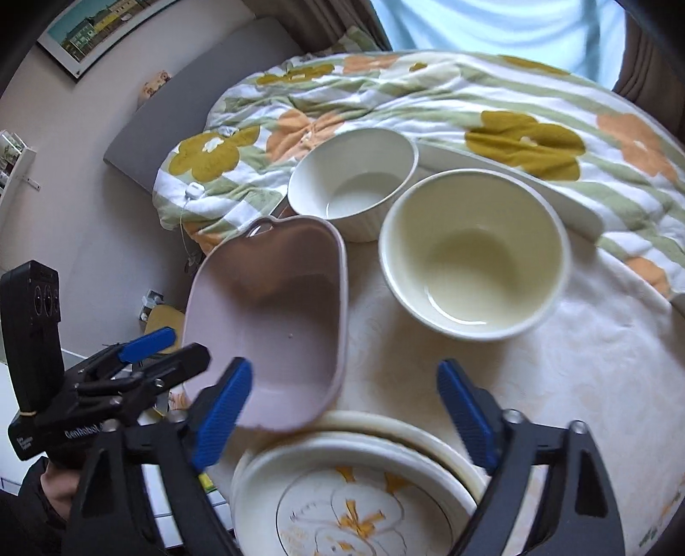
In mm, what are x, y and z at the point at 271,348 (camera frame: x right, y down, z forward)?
(-60, 48, 212)

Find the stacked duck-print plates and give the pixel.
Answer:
[351, 492]

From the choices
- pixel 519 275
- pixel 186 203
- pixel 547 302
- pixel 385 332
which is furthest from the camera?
pixel 186 203

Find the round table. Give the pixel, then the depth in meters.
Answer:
[557,385], 0.121 meters

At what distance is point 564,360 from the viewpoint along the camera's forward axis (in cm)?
12.4

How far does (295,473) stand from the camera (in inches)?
5.67

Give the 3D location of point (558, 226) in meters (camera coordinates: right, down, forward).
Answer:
(0.120, -0.036, 0.107)

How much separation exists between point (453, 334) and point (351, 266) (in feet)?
0.376

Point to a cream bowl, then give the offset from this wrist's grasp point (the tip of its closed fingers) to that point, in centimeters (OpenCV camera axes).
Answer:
(473, 261), offset (8.9, -5.7, 3.7)

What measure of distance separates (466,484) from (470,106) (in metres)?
0.692

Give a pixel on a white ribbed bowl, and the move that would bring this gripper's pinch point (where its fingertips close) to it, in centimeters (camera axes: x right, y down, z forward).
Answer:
(353, 184), offset (0.8, -13.5, 9.9)

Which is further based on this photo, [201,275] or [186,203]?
[186,203]

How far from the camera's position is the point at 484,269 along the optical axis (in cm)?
16.3

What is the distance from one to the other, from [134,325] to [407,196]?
121.7 cm

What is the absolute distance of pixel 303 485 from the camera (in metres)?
0.142

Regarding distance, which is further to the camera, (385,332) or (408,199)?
(385,332)

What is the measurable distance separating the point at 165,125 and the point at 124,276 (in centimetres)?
61.6

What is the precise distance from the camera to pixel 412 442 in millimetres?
119

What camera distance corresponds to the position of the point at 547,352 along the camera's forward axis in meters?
0.132

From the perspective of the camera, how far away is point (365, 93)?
0.586 metres

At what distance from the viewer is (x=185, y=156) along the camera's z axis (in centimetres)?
62.8
